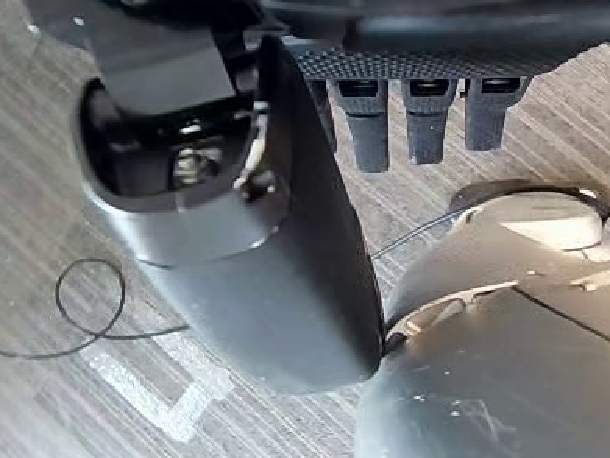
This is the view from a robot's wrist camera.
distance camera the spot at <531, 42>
around 6.9cm

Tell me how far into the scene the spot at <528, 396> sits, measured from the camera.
around 11.0cm

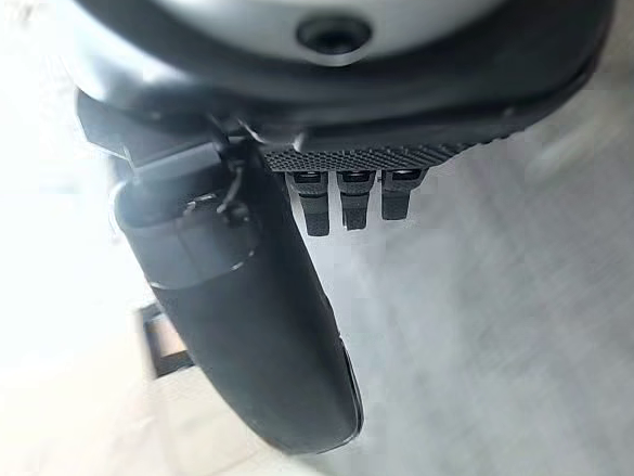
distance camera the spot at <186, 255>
around 6.2cm

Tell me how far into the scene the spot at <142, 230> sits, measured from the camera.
around 6.0cm

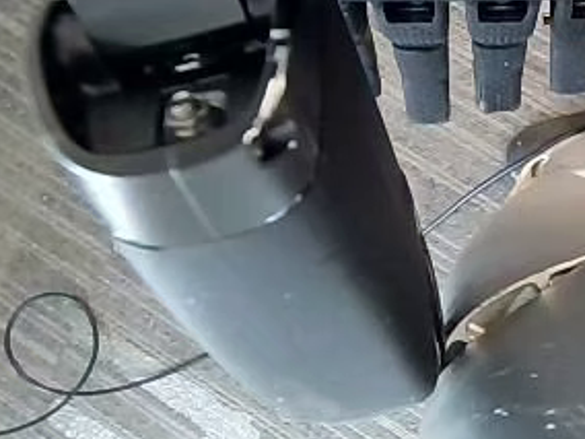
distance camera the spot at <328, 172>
around 7.1cm

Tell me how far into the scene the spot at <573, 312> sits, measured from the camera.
around 14.5cm

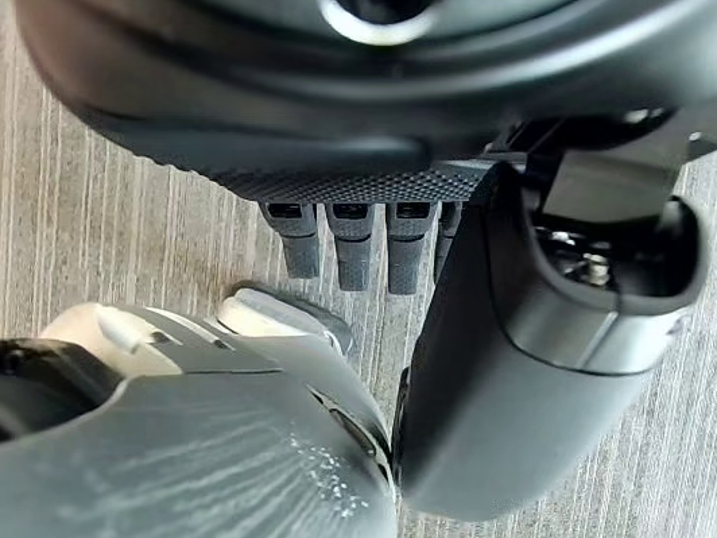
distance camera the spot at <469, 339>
around 7.5cm

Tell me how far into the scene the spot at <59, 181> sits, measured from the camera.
around 59.2cm

